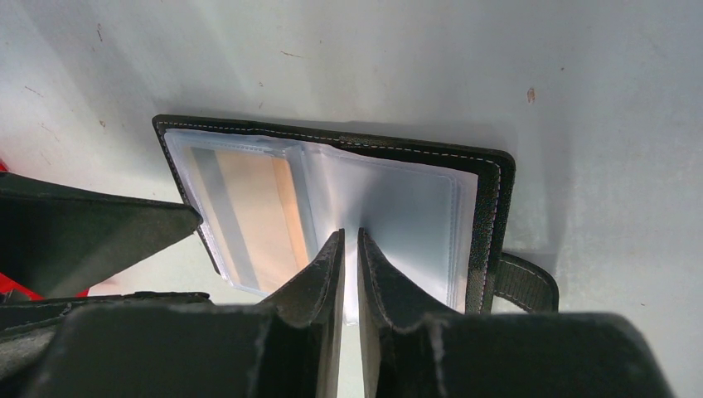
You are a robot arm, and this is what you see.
**Question:** please estimate depth for the closing strap at (526, 285)
Tell me briefly.
**Answer:** The closing strap at (526, 285) is at a depth of 12.4 cm.

**Question:** What's the closing strap at (526, 285)'s width? Tell me briefly.
**Answer:** The physical width of the closing strap at (526, 285) comes out to 2.2 cm.

